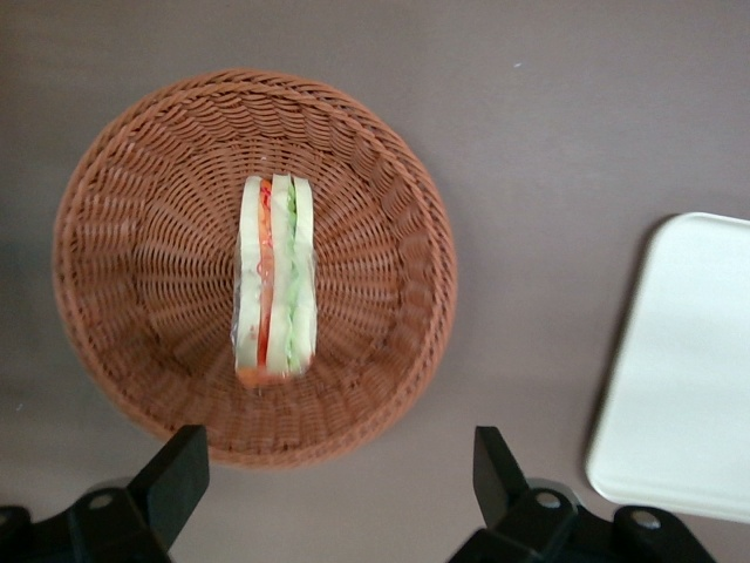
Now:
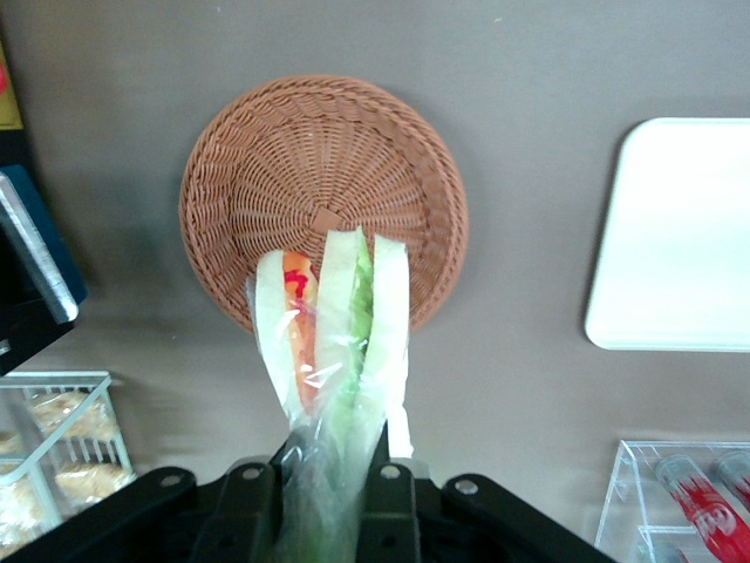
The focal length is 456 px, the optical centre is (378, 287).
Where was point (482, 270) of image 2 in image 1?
[461, 372]
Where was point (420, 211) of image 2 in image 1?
[392, 282]
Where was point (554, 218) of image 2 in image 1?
[560, 317]
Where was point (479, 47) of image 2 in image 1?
[492, 92]
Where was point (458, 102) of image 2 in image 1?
[458, 153]
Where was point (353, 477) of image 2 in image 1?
moved
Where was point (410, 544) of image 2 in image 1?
on the gripper
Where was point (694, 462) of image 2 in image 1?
out of view
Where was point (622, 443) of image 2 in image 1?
out of view
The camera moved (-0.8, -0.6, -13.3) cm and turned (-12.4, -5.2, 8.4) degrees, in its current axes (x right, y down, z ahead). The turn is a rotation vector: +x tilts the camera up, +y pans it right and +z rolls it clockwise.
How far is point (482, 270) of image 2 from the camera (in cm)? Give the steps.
In image 1: (461, 372)
Lens distortion: small
Corrected for the turn = (461, 372) rotated by (12.4, 5.2, -8.4) degrees = (508, 257)
Parallax in x = 508 − 482 = 26 px
Pixels from centre = 508 − 378 = 130 px
Depth = (focal length × move right − pixels from centre × move ahead) ÷ parallax = (456 × (-0.8) − 130 × (-13.3)) ÷ 26 = (-364.8 − (-1729)) ÷ 26 = 1364.2 ÷ 26 = 52.5 cm
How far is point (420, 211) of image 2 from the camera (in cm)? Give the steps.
In image 1: (392, 282)
Lens distortion: small
Corrected for the turn = (392, 282) rotated by (12.4, 5.2, -8.4) degrees = (426, 176)
Parallax in y = 176 − 211 = -35 px
Pixels from centre = 176 − 287 = -111 px
Depth = (focal length × move down − pixels from centre × move ahead) ÷ parallax = (456 × (-0.6) − (-111) × (-13.3)) ÷ (-35) = (-273.6 − 1476.3) ÷ (-35) = -1749.9 ÷ (-35) = 50.0 cm
